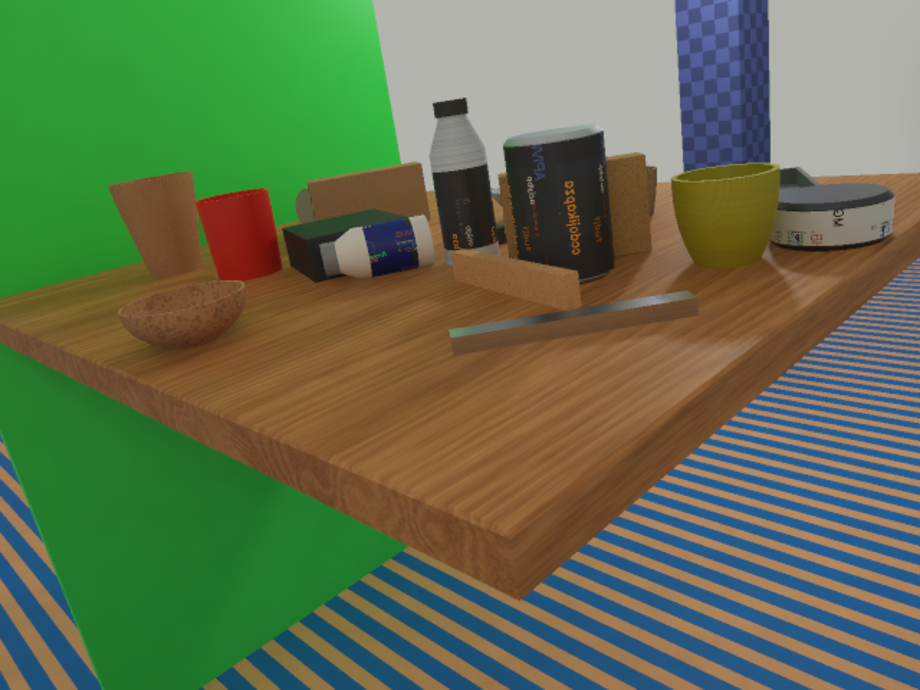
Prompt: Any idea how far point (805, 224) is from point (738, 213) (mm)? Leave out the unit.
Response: 64

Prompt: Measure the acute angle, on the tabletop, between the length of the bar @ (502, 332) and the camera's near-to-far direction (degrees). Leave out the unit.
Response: 90

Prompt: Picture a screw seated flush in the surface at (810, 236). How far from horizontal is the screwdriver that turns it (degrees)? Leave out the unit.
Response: 0

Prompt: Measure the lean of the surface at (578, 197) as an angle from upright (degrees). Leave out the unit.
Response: 0

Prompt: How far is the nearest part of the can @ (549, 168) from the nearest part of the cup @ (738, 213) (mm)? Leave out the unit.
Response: 45

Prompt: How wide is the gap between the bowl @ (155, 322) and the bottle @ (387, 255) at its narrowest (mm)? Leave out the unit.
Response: 93

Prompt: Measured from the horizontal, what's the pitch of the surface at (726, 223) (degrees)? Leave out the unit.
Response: 80

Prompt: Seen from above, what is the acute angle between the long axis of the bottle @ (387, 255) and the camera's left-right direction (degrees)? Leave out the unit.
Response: 13

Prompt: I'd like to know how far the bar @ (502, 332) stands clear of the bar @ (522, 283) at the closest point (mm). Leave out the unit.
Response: 34

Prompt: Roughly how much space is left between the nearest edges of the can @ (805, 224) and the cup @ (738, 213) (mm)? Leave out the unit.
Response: 8

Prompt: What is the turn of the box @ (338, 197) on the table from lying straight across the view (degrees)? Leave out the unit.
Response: 14

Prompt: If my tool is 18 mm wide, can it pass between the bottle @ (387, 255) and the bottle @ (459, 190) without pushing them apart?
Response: Nope

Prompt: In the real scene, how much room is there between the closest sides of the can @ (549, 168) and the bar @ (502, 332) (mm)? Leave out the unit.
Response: 89

